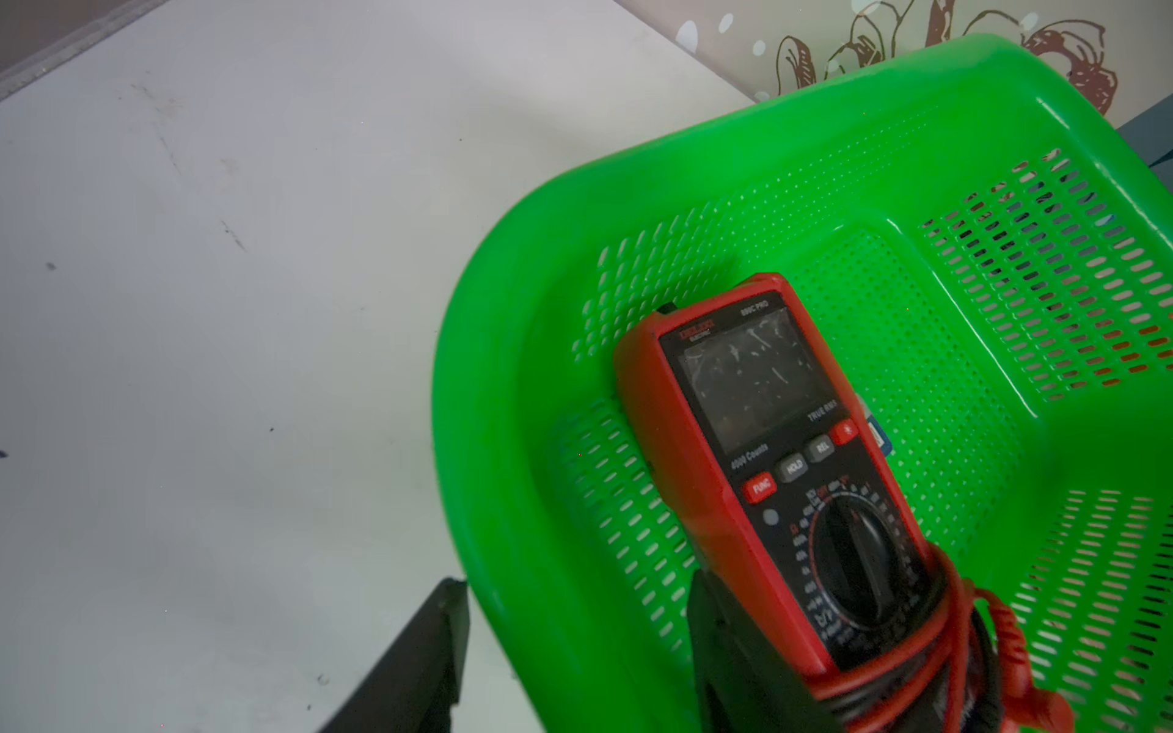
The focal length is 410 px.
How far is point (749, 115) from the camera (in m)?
0.13
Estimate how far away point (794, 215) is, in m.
0.19
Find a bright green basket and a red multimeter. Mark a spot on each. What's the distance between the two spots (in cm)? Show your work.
Bright green basket: at (959, 217), depth ≈ 26.5 cm
Red multimeter: at (771, 474), depth ≈ 14.3 cm
Gap in the image plane ≈ 21.6 cm
Depth gap = 26.5 - 14.3 = 12.2 cm
Distance = sqrt(gap in the image plane^2 + depth gap^2) = sqrt(21.6^2 + 12.2^2) = 24.8 cm
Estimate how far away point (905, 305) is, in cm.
26.8
